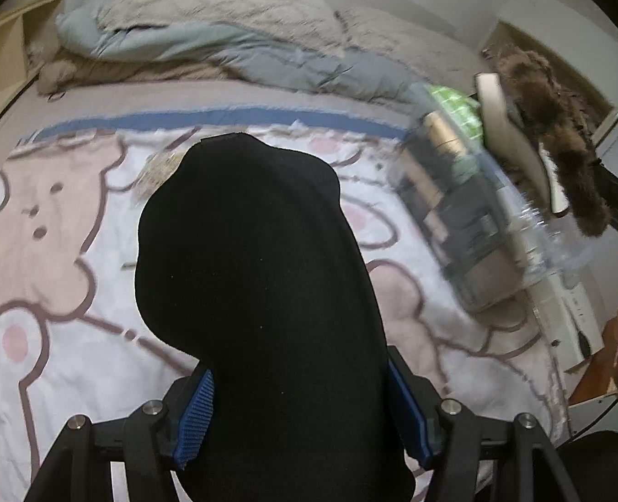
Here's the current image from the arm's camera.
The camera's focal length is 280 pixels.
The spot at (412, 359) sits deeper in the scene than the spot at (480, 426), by 10.5 inches.
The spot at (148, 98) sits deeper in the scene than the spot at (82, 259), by 8.0 inches.
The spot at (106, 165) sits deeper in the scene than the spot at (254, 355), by 9.6 inches.
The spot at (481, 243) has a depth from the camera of 13.3 inches.
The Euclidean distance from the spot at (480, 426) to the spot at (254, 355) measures 3.2 inches.
